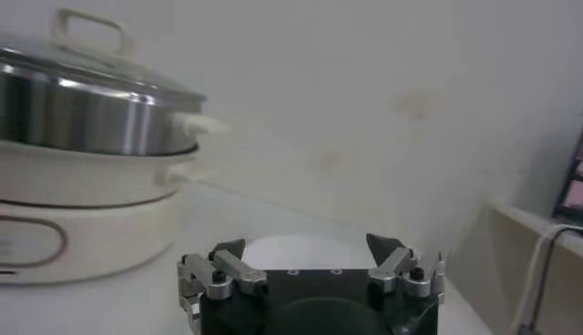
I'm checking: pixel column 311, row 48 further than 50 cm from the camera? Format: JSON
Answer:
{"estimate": true}
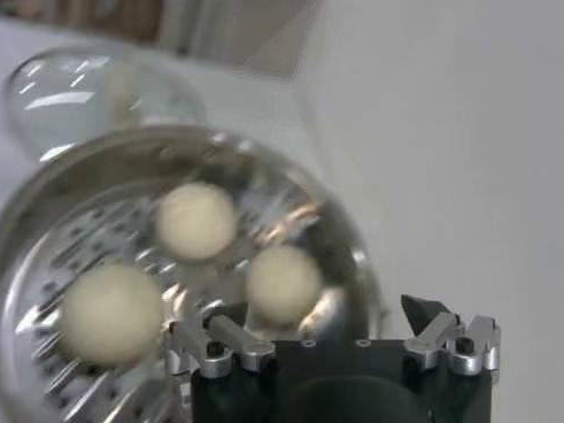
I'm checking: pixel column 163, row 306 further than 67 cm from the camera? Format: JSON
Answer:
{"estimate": false}
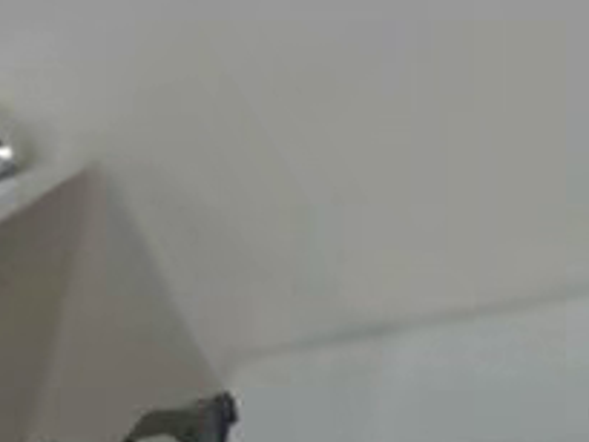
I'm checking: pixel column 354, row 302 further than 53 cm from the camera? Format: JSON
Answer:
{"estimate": true}
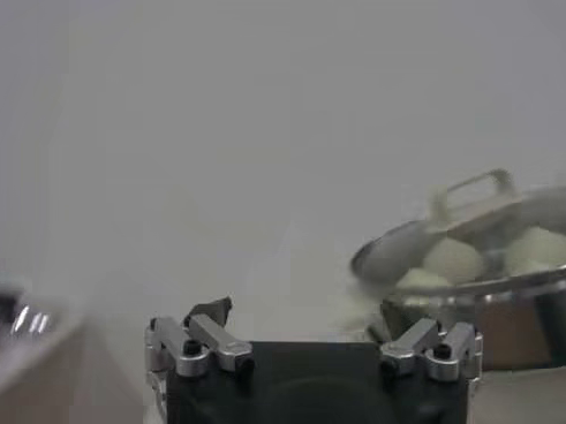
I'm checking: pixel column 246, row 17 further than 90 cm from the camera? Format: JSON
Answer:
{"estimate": false}
